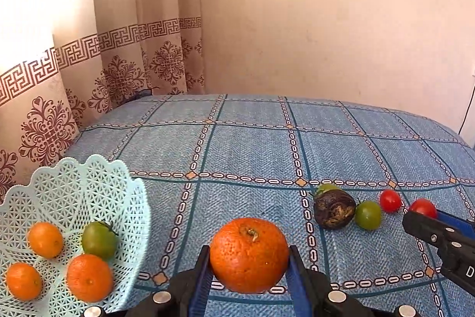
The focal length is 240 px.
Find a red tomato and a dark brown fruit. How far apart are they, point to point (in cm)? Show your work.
Red tomato: at (390, 202), depth ≈ 22.4 cm
Dark brown fruit: at (334, 205), depth ≈ 20.4 cm
Offset in the image plane ≈ 7.6 cm
Depth offset = 22.4 − 20.4 = 2.0 cm
Straight-line distance = √(offset in the image plane² + depth offset²) = √(7.6² + 2.0²) = 7.9 cm
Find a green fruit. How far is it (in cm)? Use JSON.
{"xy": [99, 240], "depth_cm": 16.7}
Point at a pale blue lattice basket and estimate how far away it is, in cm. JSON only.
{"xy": [69, 195], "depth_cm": 20.8}
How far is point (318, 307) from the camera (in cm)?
7.3
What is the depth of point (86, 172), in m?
0.210
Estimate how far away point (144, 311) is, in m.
0.067
